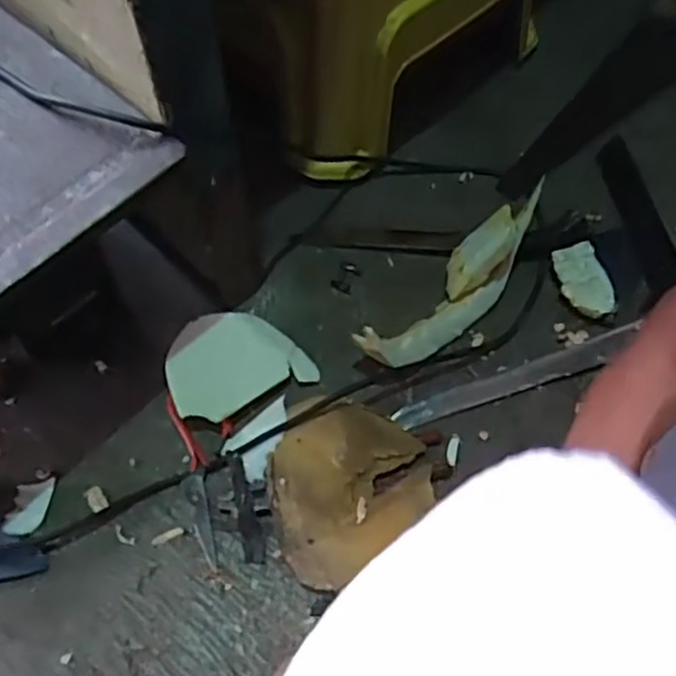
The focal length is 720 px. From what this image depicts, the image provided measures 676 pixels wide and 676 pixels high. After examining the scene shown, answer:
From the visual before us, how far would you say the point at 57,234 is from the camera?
440mm

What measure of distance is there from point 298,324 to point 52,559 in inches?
11.60

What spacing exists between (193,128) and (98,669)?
41.2 centimetres

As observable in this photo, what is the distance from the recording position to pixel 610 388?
16.39 inches

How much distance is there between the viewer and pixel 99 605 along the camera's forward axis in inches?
22.15

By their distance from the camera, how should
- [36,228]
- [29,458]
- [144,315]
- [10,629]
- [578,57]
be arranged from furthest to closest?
[578,57] → [144,315] → [29,458] → [10,629] → [36,228]

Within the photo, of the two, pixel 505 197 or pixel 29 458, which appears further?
pixel 505 197

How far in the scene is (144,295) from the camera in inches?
27.67

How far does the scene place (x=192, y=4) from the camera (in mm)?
436

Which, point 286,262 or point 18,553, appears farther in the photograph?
point 286,262

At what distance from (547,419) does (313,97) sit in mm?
399

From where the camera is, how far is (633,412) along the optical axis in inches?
15.82

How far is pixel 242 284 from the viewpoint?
2.249ft

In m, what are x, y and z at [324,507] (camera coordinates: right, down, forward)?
(-0.011, 0.138, 0.584)

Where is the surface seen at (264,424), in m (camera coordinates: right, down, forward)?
(-0.064, 0.076, 0.628)

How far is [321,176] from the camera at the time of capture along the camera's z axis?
756mm

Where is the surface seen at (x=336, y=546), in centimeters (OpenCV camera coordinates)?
(-0.1, 16.6, 57.2)

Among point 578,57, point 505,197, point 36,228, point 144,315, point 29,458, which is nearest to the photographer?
point 36,228

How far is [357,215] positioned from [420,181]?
0.283 ft

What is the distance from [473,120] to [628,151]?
0.196 meters

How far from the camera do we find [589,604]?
0.593 feet

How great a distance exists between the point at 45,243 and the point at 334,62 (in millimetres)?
360

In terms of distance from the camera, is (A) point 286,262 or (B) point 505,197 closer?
(A) point 286,262
